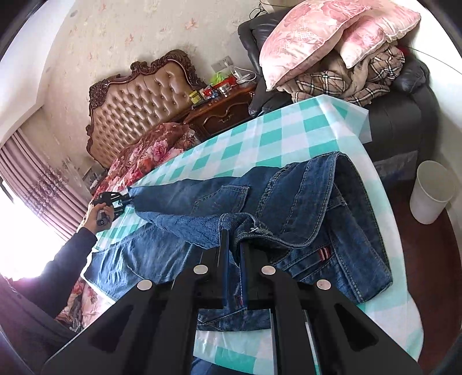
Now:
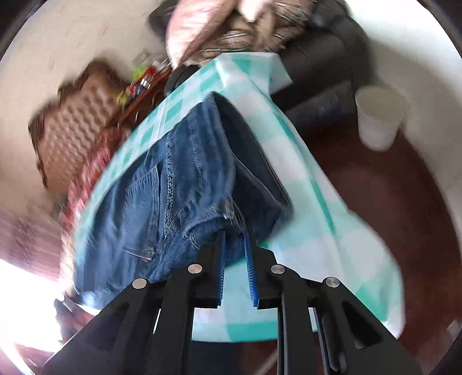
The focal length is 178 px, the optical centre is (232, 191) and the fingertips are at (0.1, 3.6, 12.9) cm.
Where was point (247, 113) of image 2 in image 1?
[363, 178]
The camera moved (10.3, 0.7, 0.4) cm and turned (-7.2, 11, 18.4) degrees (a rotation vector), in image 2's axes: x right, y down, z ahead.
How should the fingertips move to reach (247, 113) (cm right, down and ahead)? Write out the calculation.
In image 1: (363, 178)
Lens distortion: too large to triangulate
Estimated depth ≈ 21.4 cm
Right of the camera ≈ 1.9 cm
Down from the camera ≈ -10.0 cm
From the fingertips = (right, down, depth) - fingertips = (1.9, -10.0, 21.4) - (0.1, 3.6, 12.9) = (1.8, -13.6, 8.5) cm
Between the fingers? no
